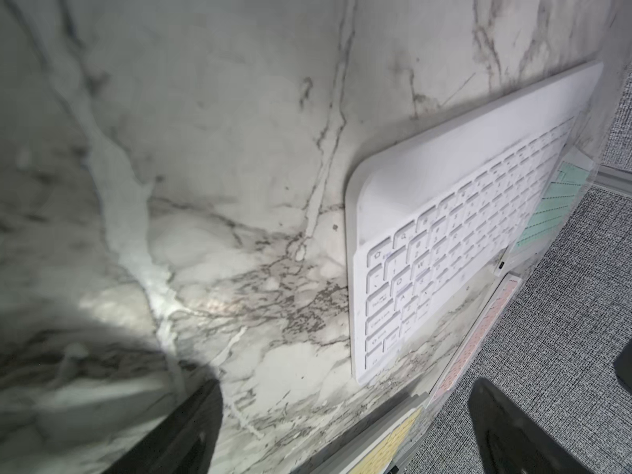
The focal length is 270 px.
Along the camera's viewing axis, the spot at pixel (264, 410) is 4.8 in out.
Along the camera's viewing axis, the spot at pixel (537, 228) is 12.4 in out.
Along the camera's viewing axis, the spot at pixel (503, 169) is 6.2 in out.
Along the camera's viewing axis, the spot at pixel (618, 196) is 20.5 in out.
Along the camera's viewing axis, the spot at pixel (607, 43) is 6.6 in out.
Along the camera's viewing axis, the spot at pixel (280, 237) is 3.2 in out.
